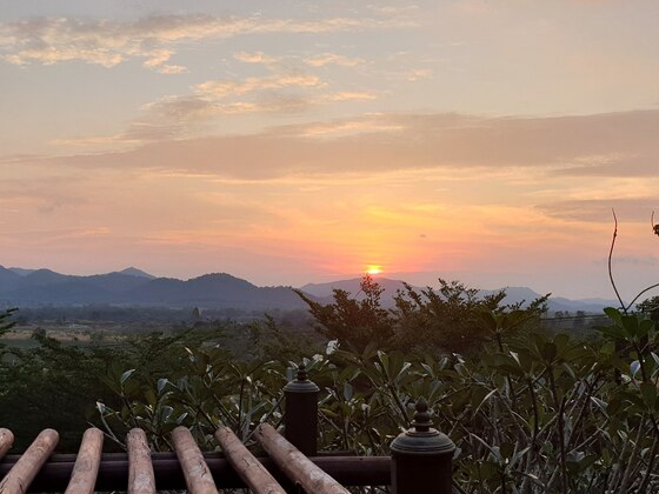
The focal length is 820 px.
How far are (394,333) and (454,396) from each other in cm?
1017

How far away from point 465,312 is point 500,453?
867 centimetres

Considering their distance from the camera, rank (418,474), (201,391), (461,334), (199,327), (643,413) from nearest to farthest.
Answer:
(418,474) < (643,413) < (201,391) < (461,334) < (199,327)

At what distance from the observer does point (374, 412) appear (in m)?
5.03

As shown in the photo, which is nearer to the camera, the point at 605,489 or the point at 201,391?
the point at 605,489

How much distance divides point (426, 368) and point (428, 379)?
0.19 meters

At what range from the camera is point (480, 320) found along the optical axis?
12.4 feet

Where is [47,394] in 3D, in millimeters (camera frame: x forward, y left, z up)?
(13327, 4563, -2392)

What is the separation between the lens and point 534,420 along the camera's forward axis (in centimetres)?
356

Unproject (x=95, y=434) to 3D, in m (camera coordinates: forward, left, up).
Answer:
(4.28, 1.21, -0.98)

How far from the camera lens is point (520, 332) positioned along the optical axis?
28.4 ft

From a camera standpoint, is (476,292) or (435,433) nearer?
(435,433)

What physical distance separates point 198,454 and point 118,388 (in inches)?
44.6

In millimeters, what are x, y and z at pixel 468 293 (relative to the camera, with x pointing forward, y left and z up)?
(12958, -2197, -734)

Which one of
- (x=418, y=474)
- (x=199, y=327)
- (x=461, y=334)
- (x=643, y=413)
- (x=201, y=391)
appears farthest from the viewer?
(x=199, y=327)

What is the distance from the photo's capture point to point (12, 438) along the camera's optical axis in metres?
4.22

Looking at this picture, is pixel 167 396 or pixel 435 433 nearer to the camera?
pixel 435 433

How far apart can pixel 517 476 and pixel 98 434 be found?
218 centimetres

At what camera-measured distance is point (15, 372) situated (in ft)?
47.1

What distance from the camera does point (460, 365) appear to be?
4.71m

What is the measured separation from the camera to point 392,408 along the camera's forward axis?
454cm

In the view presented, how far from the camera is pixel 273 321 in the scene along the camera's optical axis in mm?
14626

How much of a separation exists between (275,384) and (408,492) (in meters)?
3.37
